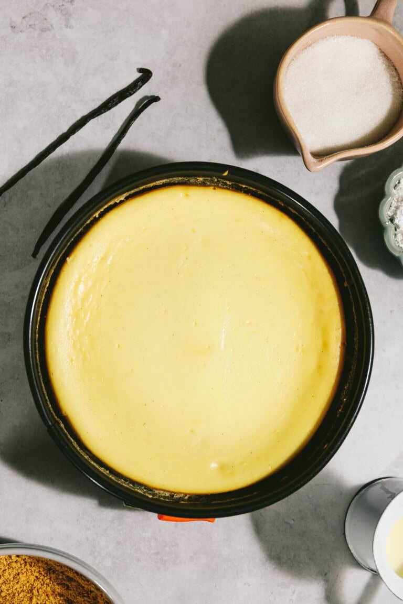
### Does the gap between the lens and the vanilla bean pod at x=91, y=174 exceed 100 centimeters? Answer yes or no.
No

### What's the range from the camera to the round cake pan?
~52.7 centimeters

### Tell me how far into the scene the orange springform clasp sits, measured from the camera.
~52.2 centimeters

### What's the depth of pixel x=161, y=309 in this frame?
~51.0 centimeters

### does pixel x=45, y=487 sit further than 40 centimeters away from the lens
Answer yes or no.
Yes

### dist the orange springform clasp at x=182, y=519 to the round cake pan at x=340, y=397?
~14.2 centimeters

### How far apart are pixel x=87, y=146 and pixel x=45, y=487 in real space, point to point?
~25.6 centimeters

